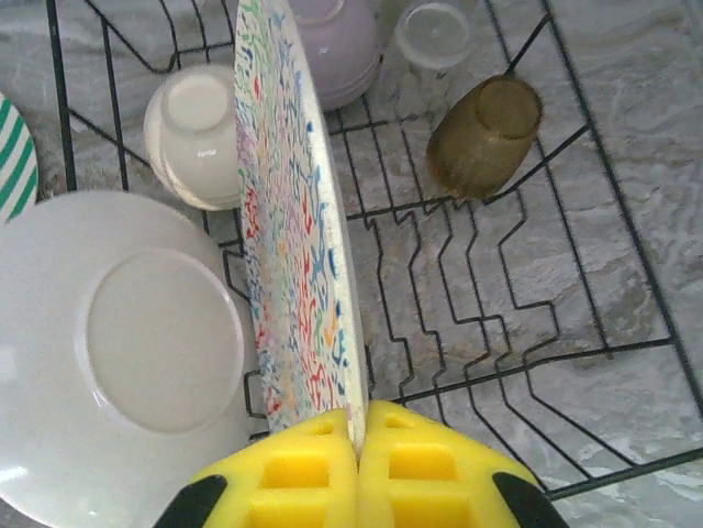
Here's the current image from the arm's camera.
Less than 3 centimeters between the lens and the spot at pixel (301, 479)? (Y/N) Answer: N.
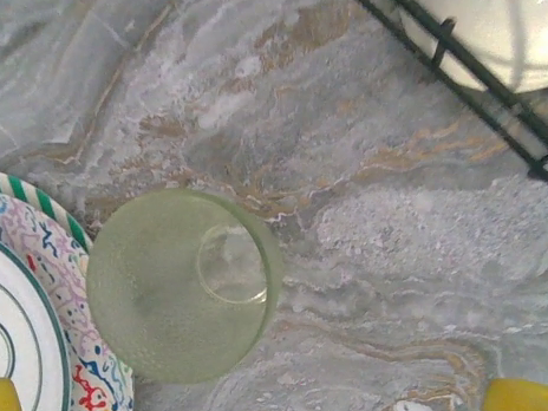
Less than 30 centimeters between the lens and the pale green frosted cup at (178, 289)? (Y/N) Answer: Y.
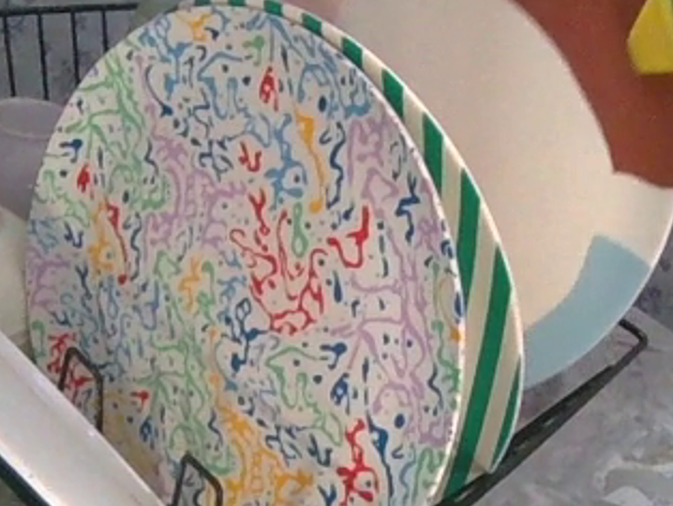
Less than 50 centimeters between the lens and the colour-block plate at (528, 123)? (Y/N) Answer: Y.
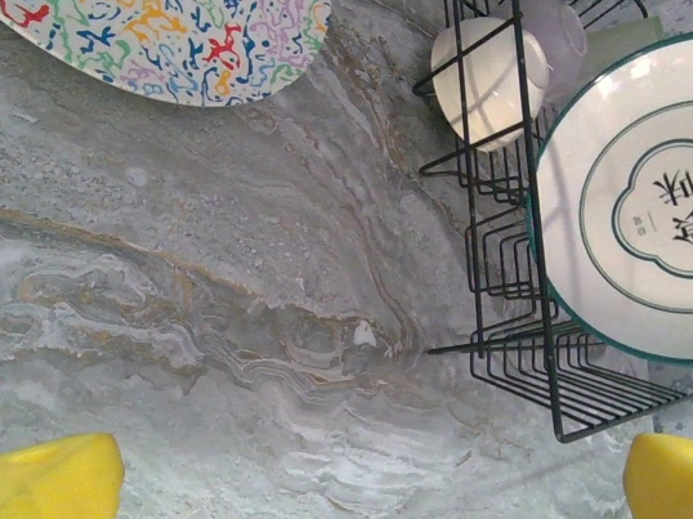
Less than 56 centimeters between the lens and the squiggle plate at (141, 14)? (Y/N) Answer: Y.
